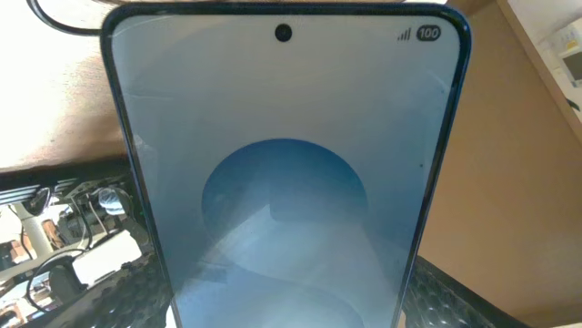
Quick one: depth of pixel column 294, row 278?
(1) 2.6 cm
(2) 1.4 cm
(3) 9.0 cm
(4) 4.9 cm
3
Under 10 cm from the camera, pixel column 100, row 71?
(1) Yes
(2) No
2
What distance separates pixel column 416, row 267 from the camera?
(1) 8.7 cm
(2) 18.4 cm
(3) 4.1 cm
1
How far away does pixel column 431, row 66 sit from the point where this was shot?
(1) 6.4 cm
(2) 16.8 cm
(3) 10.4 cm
1
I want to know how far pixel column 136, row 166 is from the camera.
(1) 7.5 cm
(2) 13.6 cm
1
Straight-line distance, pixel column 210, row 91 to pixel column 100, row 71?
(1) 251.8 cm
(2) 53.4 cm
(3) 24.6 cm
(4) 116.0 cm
3
